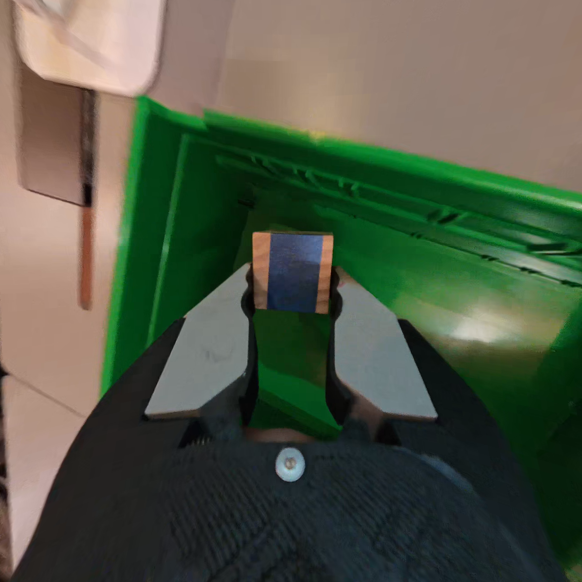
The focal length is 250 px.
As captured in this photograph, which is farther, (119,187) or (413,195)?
(119,187)

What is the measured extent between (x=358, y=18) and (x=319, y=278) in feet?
0.598

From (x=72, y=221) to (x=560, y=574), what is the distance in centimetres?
39.3

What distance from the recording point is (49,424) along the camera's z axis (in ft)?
1.199

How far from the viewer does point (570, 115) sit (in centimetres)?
14.1

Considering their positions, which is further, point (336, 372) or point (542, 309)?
point (542, 309)

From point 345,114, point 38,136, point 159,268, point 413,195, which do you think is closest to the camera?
point 413,195

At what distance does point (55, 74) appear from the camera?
0.244 meters

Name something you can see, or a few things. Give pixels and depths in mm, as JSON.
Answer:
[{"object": "green bin", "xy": [446, 198], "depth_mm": 94}, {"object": "cube", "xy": [292, 272], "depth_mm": 122}]

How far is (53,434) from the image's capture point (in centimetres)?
36.6

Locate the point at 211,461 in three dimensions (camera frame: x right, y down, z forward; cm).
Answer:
(-1.6, 3.4, 5.0)

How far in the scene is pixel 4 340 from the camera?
36.4 cm

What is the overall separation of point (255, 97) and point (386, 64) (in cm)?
9.6

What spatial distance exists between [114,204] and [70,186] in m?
0.063

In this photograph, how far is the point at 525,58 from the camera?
0.469ft

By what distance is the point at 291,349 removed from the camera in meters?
0.223

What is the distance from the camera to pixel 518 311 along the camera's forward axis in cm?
16.6

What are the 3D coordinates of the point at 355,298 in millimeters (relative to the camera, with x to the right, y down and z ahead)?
(27, 3, 103)
